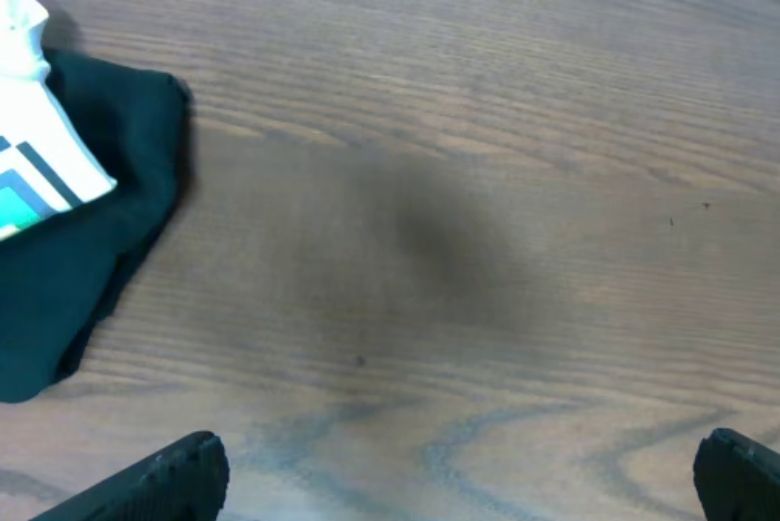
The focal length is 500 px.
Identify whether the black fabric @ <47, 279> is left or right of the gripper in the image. left
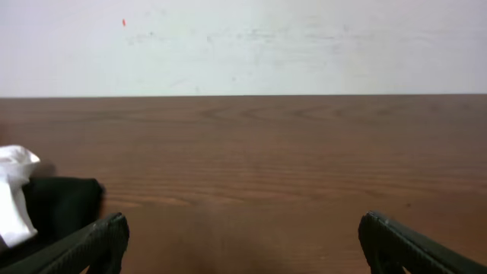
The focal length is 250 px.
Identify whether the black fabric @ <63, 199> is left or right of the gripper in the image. left
